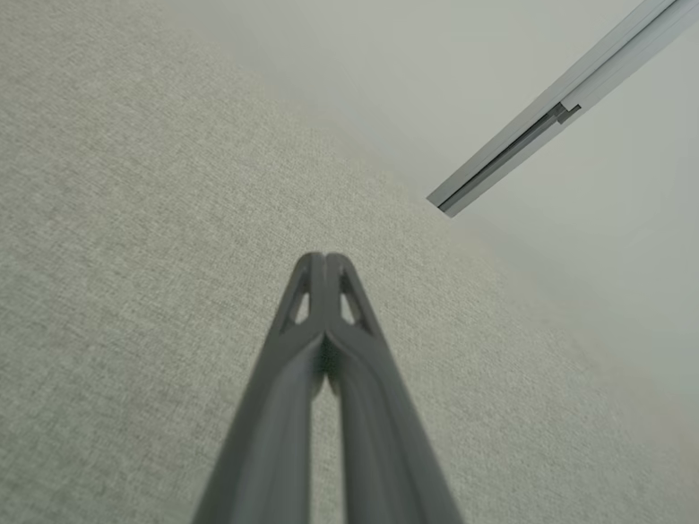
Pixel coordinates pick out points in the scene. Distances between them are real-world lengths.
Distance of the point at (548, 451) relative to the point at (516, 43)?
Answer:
53.3 centimetres
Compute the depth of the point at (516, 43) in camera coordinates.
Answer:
59.1 centimetres
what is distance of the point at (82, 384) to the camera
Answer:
14.4 centimetres
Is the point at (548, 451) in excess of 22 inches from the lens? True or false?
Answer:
False
